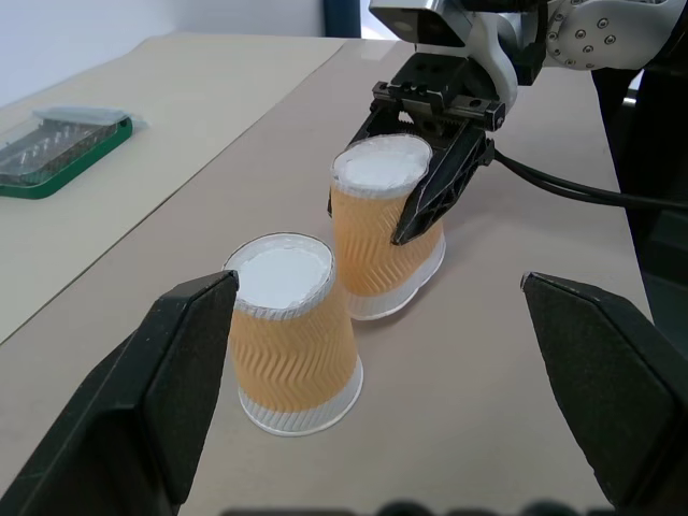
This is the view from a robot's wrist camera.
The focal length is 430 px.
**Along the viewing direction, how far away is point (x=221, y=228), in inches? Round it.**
Looks like 14 inches.

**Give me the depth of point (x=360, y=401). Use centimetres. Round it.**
Depth: 23 centimetres.

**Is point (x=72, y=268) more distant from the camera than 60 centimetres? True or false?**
False.

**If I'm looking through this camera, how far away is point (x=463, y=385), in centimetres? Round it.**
That's 23 centimetres.

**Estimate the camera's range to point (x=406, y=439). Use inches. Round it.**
Approximately 8 inches.

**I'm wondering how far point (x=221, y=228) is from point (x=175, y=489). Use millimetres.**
302 millimetres

